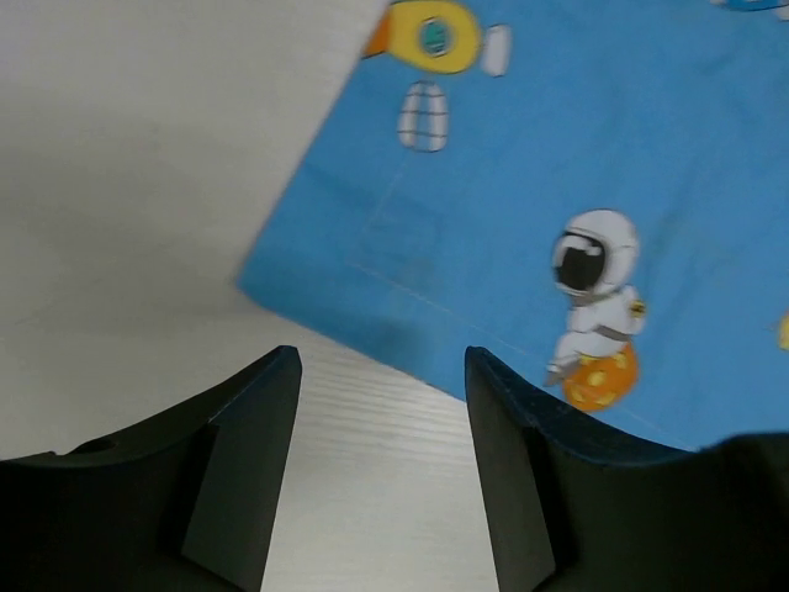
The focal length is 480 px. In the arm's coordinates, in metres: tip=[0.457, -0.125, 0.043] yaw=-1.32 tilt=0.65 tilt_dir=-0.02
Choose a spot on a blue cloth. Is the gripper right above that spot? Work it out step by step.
Blue cloth: pixel (642, 110)
Where the gripper would land: (367, 329)
Error right in the picture ≈ 0.098 m
Error up in the picture ≈ 0.075 m
Picture right, in the arm's axes = (cos(yaw), sin(yaw)) = (cos(-1.32), sin(-1.32)) = (0.248, -0.969)
Picture up, in the arm's axes = (-sin(yaw), cos(yaw)) = (0.969, 0.248)
Move = error right · picture right + error up · picture up = 0.098 · (0.248, -0.969) + 0.075 · (0.969, 0.248) = (0.097, -0.076) m
Target = tip + move = (0.457, -0.125) + (0.097, -0.076) = (0.554, -0.201) m
Distance to move = √(0.097² + (-0.076)²) = 0.123 m
Lined up (within 0.02 m)? 0.123 ≥ 0.02, so no
